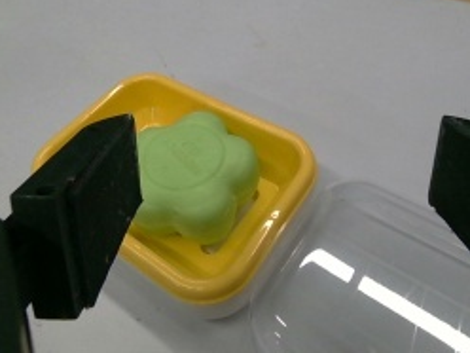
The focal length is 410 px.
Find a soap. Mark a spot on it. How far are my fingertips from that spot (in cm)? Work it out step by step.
Where the fingertips would meet: at (282, 149), depth ≈ 11.2 cm
Soap: at (192, 175), depth ≈ 18.4 cm
Forward = object depth - fingertip depth = 18.4 - 11.2 = 7.2 cm
Right of the fingertips ≈ -3.4 cm
Down from the fingertips ≈ 1.6 cm
Distance = √(forward² + right² + down²) = √(7.2² + (-3.4)² + 1.6²) = 8.1 cm
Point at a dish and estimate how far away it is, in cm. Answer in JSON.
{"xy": [279, 226], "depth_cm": 17.7}
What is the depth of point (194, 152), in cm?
19.2
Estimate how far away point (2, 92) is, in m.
0.305
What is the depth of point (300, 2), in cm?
35.0
